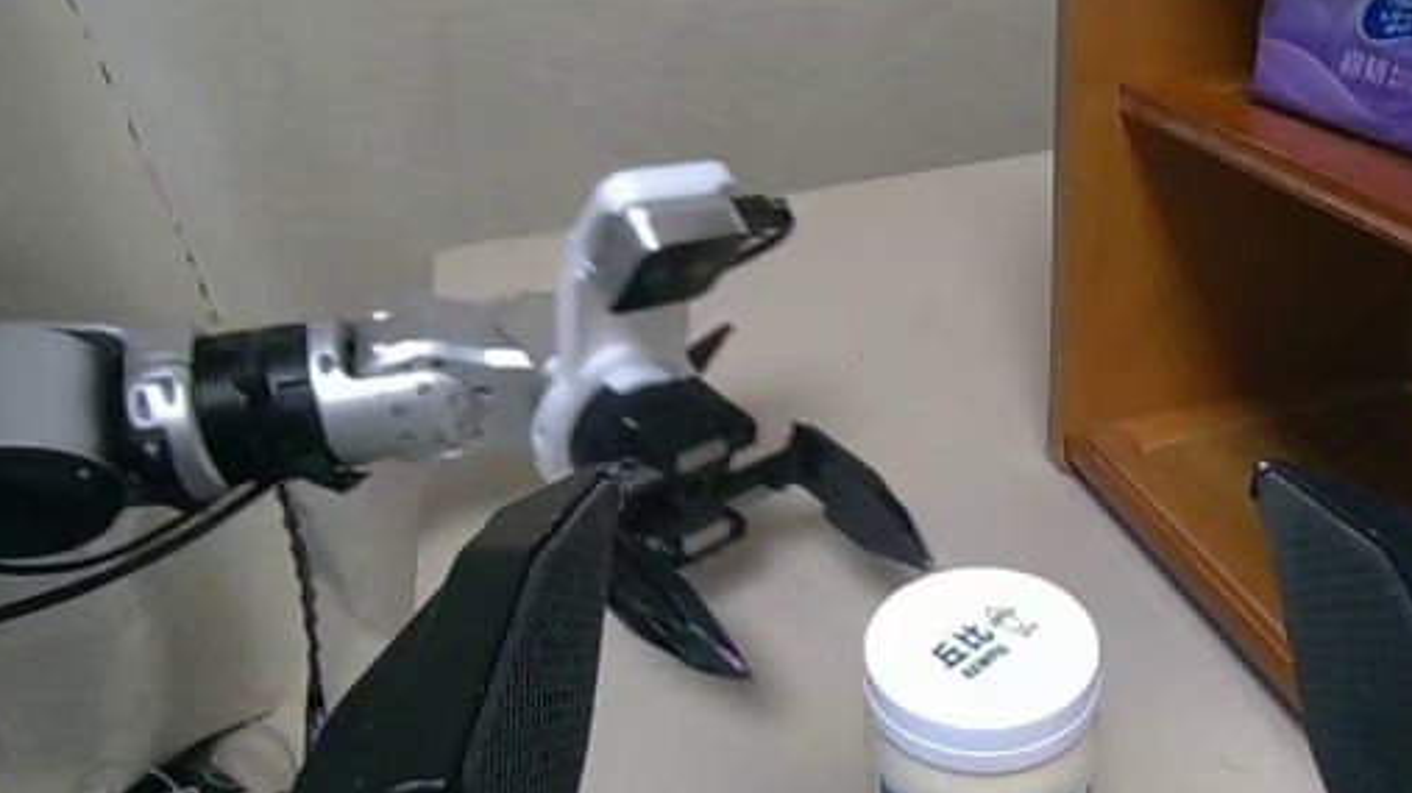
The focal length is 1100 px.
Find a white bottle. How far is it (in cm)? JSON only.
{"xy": [978, 655], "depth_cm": 23.8}
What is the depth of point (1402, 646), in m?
0.081
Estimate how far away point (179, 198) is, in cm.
87.7
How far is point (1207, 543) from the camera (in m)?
0.363
